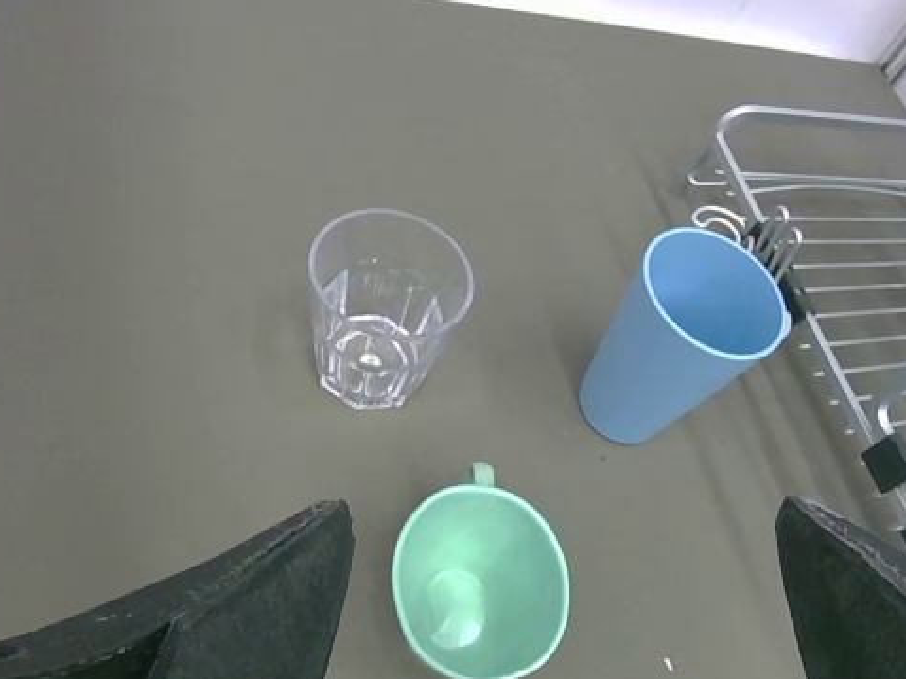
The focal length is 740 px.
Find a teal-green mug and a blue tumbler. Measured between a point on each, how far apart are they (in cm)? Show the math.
Teal-green mug: at (479, 560), depth ≈ 39.5 cm
Blue tumbler: at (702, 314), depth ≈ 45.3 cm
Difference in the image plane ≈ 19.1 cm
Depth difference = 45.3 − 39.5 = 5.8 cm
Total distance = √(difference in the image plane² + depth difference²) = √(19.1² + 5.8²) = 20.0 cm
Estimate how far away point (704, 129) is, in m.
0.692
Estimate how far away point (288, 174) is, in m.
0.497
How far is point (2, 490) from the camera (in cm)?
34.9
